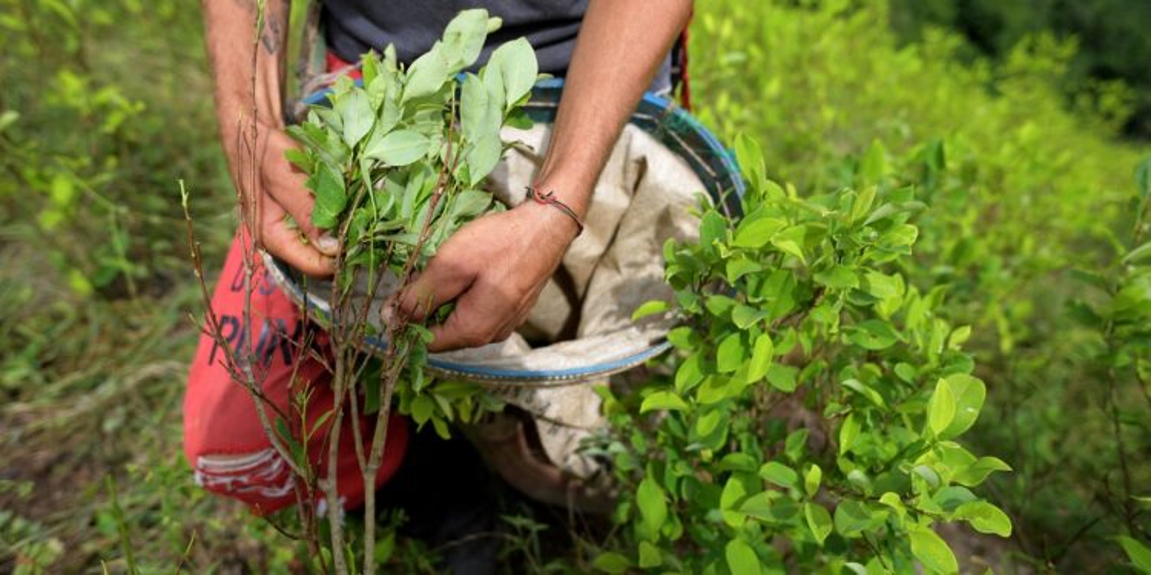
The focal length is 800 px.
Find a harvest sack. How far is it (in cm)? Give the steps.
Position in the image: (579, 293)
Opposite edges: (491, 463), (676, 109)
Apparent size = sqrt((676 - 491)**2 + (463 - 109)**2) = 399 px
Physical size ~ 33.7 cm
Distance = focal length * physical size / apparent size = 800 * 33.7 / 399 = 67.6 cm
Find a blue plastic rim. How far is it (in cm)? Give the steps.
Position in the image: (654, 124)
Opposite edges: (323, 322), (718, 143)
Apparent size = sqrt((718 - 323)**2 + (322 - 143)**2) = 434 px
Physical size ~ 36.3 cm
Distance = focal length * physical size / apparent size = 800 * 36.3 / 434 = 66.9 cm
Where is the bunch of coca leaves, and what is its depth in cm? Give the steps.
Position in the image: (412, 147)
Opposite edges: (338, 279), (497, 19)
Apparent size = sqrt((497 - 338)**2 + (279 - 19)**2) = 305 px
Physical size ~ 18.4 cm
Distance = focal length * physical size / apparent size = 800 * 18.4 / 305 = 48.3 cm
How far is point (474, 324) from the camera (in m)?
0.506
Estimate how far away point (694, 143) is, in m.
0.677
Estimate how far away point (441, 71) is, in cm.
47.7
